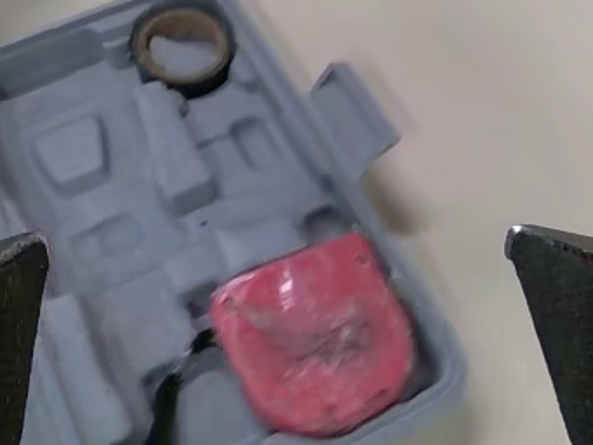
The depth of pixel (x=19, y=299) is 8.8 centimetres.
The depth of pixel (x=357, y=372) is 21.0 centimetres.
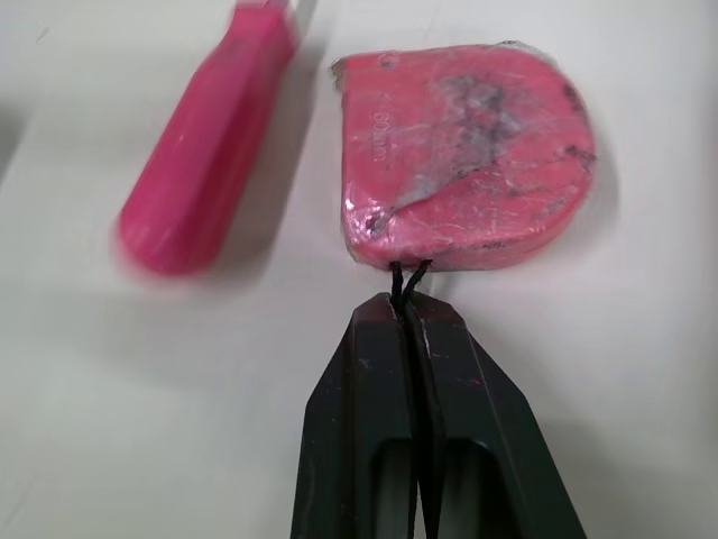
The depth of pixel (x=422, y=267) is 9.5 centimetres.
The depth of pixel (x=370, y=217) is 9.4 centimetres.
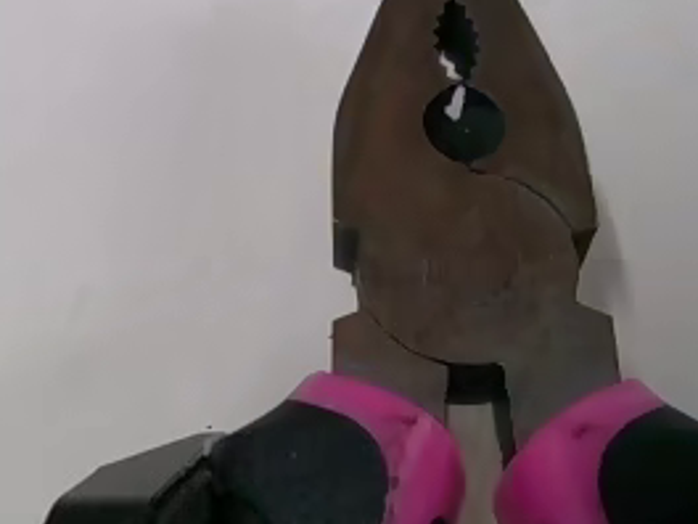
The depth of pixel (x=310, y=504) is 8.2 centimetres.
The depth of pixel (x=617, y=419) is 8.8 centimetres.
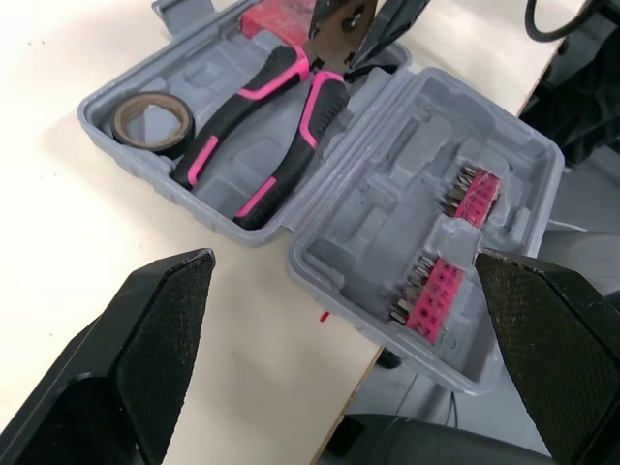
The depth of pixel (x=583, y=313) is 6.5 centimetres.
The depth of pixel (x=325, y=253) is 20.0 centimetres.
